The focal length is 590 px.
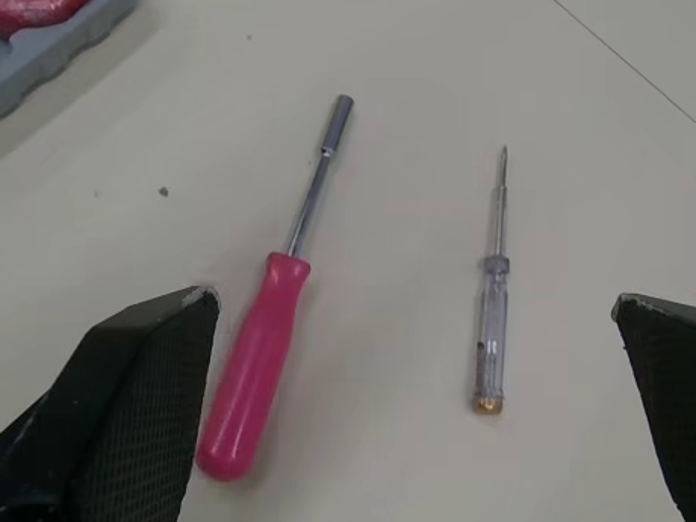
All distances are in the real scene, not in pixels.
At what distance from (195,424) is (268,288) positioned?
134 millimetres

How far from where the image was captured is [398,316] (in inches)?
9.69

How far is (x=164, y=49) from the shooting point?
260 millimetres

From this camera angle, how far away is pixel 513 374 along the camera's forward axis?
24.7 cm

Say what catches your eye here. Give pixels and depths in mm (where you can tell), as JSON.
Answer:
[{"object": "pink driver", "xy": [253, 368], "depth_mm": 211}, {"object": "thin clear driver", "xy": [494, 307]}]

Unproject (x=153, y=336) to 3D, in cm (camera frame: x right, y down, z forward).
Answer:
(-2.4, 0.9, 7.4)

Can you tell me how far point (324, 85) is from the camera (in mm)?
274

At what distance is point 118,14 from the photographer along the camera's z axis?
0.26 m

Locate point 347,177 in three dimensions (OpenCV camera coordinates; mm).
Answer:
(0, -37, 262)

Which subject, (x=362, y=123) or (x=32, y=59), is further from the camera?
(x=362, y=123)

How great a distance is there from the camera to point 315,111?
269 millimetres

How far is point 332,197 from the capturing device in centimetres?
25.8

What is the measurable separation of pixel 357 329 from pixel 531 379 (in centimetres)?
7.7

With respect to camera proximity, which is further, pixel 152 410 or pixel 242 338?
pixel 242 338

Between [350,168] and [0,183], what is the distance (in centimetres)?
13.7

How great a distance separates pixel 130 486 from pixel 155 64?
0.23 m

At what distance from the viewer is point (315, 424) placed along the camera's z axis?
224 millimetres

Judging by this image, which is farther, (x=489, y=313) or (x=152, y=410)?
(x=489, y=313)
